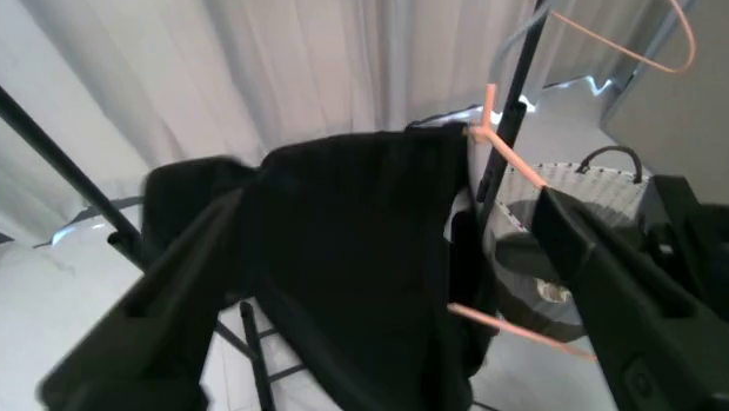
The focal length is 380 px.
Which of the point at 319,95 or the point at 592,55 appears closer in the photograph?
the point at 319,95

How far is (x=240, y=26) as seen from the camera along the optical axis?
3.865 ft

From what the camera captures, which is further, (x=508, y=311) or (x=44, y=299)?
(x=44, y=299)

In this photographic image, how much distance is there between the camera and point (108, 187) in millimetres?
1470

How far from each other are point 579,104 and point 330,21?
1256 millimetres

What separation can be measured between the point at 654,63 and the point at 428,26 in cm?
89.1

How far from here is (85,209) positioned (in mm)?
1509

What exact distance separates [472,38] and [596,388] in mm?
1264

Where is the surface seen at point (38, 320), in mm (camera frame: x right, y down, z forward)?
(-1122, 397, 1286)

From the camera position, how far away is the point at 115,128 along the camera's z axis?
125.2cm

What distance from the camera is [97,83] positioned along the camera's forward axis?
1.13 meters

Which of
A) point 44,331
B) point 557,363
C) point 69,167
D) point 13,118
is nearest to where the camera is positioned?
point 13,118

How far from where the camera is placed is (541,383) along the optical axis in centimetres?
109.9

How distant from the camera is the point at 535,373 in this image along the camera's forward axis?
1114 millimetres

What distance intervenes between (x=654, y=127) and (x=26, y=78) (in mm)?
2146

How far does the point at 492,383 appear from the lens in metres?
1.11

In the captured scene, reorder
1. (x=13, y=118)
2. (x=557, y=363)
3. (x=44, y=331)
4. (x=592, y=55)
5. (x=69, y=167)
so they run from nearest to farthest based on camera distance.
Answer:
(x=13, y=118) → (x=69, y=167) → (x=557, y=363) → (x=44, y=331) → (x=592, y=55)

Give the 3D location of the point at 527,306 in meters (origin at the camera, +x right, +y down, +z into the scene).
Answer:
(0.449, 0.279, 1.047)

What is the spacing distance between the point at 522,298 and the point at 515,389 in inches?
11.15

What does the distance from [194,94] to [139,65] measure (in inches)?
7.30

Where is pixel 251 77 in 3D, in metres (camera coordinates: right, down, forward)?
(-0.388, -0.440, 1.309)

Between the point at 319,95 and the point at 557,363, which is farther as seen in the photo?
the point at 319,95

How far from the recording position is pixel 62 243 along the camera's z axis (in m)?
1.47
